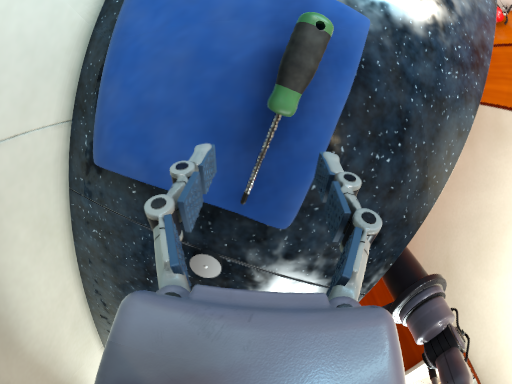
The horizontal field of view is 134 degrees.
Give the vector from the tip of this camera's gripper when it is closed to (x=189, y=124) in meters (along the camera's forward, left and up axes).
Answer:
(0.089, 0.080, 0.062)

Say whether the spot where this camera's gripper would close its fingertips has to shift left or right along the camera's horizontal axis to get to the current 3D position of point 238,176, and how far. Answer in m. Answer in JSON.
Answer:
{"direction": "left", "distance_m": 0.026}

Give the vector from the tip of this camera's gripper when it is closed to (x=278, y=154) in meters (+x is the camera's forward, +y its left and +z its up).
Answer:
(0.090, -0.018, 0.027)

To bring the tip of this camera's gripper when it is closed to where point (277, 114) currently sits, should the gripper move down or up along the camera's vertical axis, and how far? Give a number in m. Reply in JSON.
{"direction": "up", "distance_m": 0.057}

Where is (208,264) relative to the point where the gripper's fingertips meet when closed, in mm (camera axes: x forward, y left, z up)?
(173, 78, -122)

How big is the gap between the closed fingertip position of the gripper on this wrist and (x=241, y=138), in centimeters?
10.5

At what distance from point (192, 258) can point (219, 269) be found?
0.145ft

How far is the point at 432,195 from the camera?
0.270 metres

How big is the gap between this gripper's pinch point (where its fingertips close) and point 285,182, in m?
0.100

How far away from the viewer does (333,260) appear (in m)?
0.319

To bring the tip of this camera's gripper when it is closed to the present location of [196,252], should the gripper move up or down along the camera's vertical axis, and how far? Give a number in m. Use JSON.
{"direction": "down", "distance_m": 0.104}

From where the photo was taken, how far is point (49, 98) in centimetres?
17.5

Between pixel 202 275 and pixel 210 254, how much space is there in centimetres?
4.6

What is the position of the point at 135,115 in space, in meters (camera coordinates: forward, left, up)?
(0.219, 0.141, 0.089)

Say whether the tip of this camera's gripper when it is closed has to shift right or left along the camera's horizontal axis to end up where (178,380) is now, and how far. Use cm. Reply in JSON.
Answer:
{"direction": "left", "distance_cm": 2.2}

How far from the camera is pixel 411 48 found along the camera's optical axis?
189 millimetres

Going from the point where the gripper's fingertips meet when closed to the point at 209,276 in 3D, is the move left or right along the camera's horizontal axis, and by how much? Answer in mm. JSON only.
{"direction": "left", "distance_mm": 80}

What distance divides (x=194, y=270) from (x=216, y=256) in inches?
1.84

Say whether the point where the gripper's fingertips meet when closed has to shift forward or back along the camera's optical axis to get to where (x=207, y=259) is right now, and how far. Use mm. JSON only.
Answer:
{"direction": "forward", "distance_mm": 169}

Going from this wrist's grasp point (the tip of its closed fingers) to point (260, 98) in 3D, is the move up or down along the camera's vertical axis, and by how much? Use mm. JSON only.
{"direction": "up", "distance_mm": 83}
